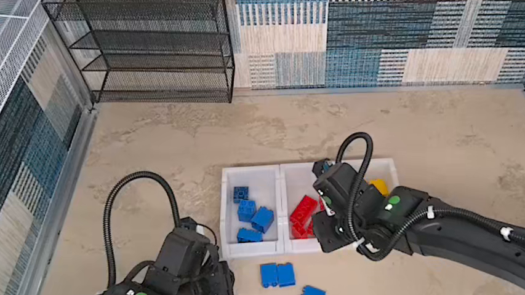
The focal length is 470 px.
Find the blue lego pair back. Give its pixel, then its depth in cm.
(278, 276), 89.7 cm
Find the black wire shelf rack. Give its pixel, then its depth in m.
(137, 32), 1.114 m
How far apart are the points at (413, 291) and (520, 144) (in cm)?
48.0
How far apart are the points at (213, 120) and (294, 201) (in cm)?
32.5
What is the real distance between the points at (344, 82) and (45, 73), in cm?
73.4
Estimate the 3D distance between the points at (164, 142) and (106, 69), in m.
0.238
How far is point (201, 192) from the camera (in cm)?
103.6
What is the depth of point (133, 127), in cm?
116.0
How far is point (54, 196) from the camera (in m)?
1.091
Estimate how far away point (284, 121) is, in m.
1.172
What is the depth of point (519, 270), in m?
0.499
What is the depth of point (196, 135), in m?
1.142
